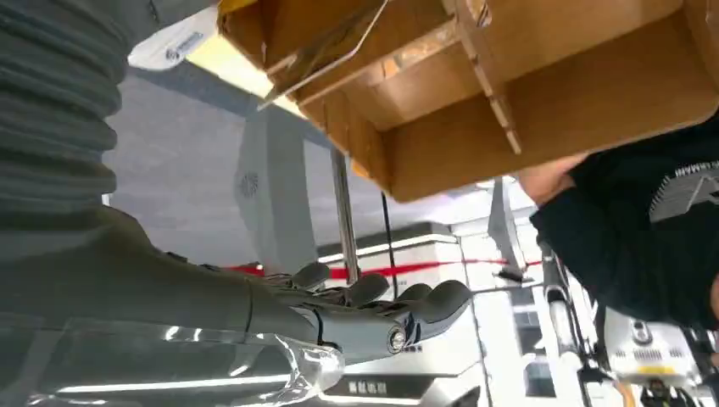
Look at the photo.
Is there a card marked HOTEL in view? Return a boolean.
false
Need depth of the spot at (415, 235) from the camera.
603.9 cm
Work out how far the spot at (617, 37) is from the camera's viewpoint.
21.6 cm
